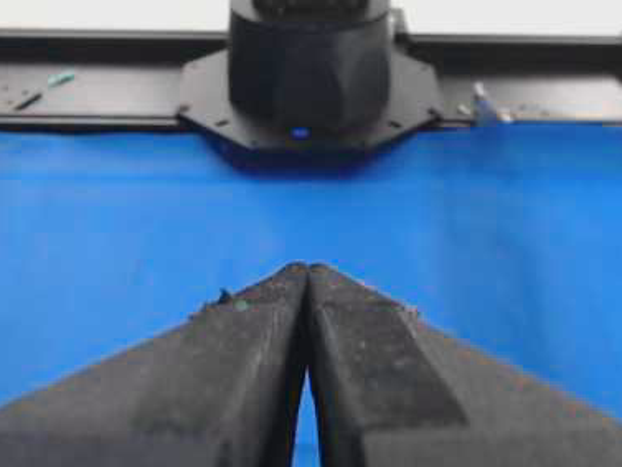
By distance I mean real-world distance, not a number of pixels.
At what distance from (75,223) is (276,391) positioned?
574 mm

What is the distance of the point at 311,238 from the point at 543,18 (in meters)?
1.65

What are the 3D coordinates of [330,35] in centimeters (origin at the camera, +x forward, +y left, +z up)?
(72.8, -1.4, 13.7)

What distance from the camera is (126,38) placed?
926 mm

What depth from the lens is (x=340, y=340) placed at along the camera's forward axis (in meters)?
0.12

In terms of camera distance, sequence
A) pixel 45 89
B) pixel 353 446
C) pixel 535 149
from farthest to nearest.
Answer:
pixel 45 89 → pixel 535 149 → pixel 353 446

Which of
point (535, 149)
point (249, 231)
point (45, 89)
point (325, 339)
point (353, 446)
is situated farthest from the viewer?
point (45, 89)

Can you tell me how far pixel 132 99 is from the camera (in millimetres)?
854

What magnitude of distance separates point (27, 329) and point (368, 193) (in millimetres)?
254

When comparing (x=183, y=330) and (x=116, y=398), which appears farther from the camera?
(x=183, y=330)

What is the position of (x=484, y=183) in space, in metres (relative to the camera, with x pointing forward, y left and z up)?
(0.743, -0.122, 0.035)

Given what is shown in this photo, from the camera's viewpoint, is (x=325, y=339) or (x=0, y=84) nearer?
(x=325, y=339)

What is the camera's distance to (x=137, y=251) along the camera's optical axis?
66.4 cm

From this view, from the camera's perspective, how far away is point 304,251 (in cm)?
66.6

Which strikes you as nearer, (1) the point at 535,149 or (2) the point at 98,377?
(2) the point at 98,377

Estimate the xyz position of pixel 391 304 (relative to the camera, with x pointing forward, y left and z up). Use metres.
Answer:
(0.138, -0.011, -0.009)

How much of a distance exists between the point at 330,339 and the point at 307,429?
413 mm

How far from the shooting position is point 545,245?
67.6 cm

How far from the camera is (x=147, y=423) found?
0.316 ft

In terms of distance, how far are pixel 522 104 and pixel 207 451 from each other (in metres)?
0.79

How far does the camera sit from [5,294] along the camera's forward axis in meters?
0.62

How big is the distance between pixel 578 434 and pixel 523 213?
0.63 m

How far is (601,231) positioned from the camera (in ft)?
2.27
